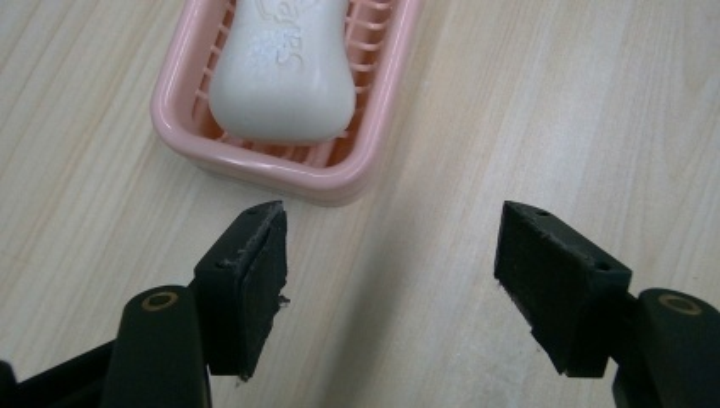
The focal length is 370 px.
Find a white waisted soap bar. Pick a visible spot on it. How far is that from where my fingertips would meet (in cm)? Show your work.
Where the fingertips would meet: at (391, 228), depth ≈ 11.4 cm
White waisted soap bar: at (281, 85), depth ≈ 11.7 cm
Forward = object depth - fingertip depth = 11.7 - 11.4 = 0.3 cm
Right of the fingertips ≈ -3.5 cm
Down from the fingertips ≈ -4.5 cm
Straight-line distance = √(forward² + right² + down²) = √(0.3² + (-3.5)² + (-4.5)²) = 5.7 cm
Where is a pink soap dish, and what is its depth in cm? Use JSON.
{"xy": [321, 172], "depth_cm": 12.9}
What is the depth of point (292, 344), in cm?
15.2
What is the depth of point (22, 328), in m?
0.152
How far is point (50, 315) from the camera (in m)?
0.153
